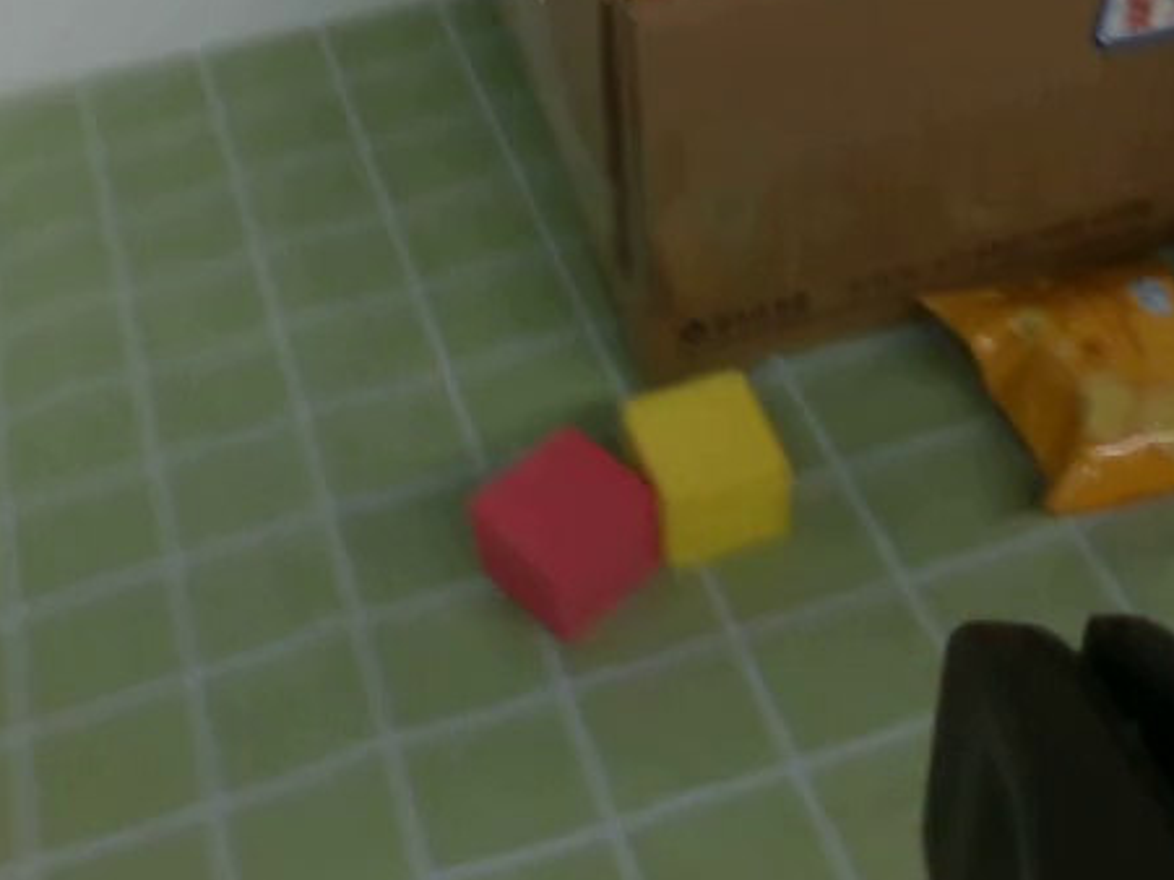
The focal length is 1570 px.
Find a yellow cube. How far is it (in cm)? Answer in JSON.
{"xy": [706, 449], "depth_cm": 42.1}
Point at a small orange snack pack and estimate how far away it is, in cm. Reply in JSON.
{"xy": [1107, 371], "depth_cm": 42.9}
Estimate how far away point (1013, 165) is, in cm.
43.4
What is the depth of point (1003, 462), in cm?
44.7
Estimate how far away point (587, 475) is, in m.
0.421
